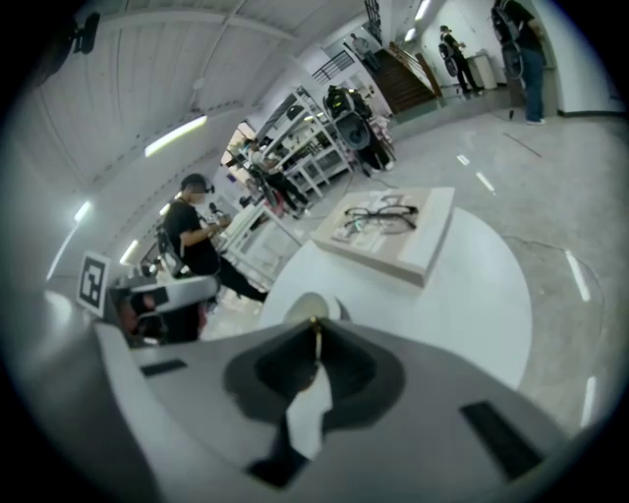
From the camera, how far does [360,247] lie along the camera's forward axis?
0.805 ft

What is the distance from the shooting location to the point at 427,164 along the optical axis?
4.517ft

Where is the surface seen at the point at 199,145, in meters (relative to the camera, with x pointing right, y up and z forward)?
(-3.041, 2.603, 2.701)

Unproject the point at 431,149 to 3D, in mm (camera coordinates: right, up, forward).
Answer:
(1546, 1334, 1489)

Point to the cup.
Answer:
[306,307]

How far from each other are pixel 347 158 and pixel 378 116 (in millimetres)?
850

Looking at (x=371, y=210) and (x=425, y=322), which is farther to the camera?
(x=371, y=210)

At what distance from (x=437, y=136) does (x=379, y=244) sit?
286.0cm

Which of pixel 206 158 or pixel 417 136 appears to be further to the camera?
pixel 206 158

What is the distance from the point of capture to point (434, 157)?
1359 millimetres

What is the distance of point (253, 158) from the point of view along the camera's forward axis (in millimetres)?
2120

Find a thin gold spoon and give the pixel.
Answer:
(318,340)

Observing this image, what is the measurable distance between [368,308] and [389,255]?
0.276 feet

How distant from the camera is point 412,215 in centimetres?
20.9

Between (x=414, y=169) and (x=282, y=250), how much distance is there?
2119 mm

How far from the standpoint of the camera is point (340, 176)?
2936 mm

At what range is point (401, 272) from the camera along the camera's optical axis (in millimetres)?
186

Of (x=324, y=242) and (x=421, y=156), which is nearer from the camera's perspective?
(x=324, y=242)

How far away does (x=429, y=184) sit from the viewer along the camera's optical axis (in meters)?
1.17
